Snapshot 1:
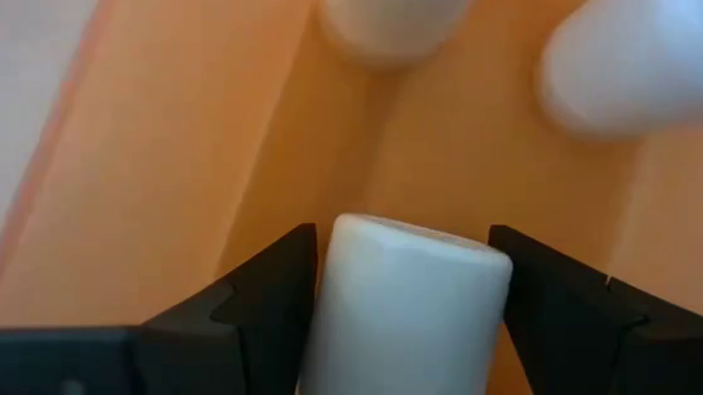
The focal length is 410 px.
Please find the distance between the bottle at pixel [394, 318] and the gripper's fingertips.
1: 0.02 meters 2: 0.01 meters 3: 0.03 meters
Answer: 3
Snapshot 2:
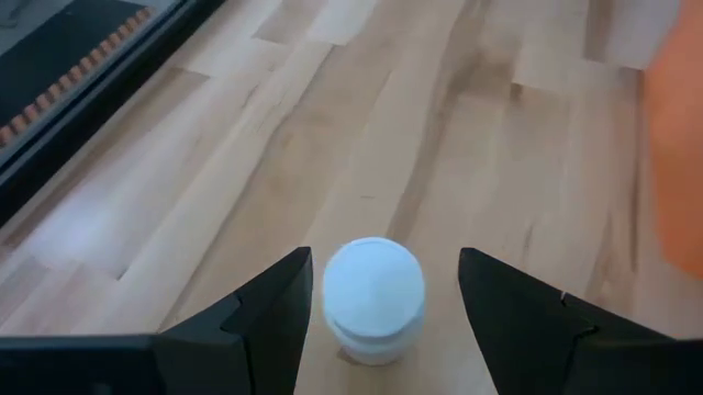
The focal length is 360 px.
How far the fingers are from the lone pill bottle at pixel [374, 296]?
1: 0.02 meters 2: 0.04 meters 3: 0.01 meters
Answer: 1
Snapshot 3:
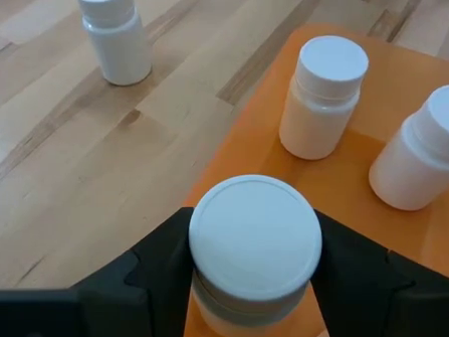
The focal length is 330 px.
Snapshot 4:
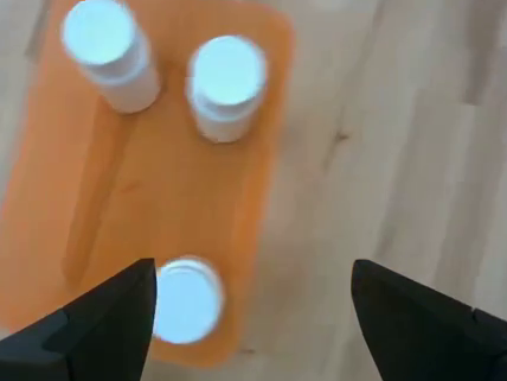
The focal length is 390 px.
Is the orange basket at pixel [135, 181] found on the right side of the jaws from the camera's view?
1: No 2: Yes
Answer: 1
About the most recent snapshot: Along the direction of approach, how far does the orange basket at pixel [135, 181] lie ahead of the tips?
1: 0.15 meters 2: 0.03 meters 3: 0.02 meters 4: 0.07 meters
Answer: 1
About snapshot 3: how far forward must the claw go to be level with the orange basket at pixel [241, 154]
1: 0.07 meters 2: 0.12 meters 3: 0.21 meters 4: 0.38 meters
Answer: 2
